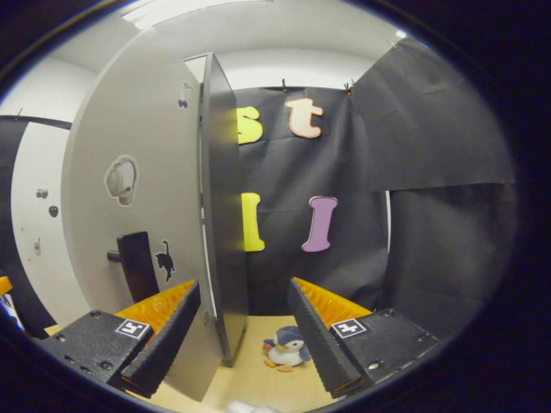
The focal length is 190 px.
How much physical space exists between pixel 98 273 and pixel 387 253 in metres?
1.051

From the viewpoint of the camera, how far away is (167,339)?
0.183 ft

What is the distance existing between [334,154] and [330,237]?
17.17 inches

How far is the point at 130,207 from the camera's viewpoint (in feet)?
0.449

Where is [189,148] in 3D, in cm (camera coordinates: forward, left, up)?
(26.1, 13.5, 11.0)

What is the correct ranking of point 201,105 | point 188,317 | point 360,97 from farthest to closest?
point 360,97, point 201,105, point 188,317

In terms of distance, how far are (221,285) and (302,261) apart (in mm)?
583

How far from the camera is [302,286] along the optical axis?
5.17 inches

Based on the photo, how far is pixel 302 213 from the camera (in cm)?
82.0

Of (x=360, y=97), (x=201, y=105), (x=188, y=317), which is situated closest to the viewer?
(x=188, y=317)

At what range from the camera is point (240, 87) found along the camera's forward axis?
825mm

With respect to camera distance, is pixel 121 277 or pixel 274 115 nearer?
pixel 121 277

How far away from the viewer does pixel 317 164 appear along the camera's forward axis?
2.679 ft

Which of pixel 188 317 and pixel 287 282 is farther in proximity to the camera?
pixel 287 282

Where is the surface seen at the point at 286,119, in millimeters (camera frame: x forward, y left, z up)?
(814, -73, 486)

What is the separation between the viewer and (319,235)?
0.826 m

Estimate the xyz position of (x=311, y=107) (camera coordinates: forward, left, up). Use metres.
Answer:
(0.805, -0.208, 0.567)

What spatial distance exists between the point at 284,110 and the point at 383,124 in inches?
19.37

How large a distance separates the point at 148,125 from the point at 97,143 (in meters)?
0.084

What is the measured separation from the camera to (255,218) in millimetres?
812

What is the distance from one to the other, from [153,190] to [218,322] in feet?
1.065

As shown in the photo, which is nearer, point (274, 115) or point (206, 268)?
point (206, 268)

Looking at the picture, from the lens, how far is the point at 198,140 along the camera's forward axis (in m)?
0.289
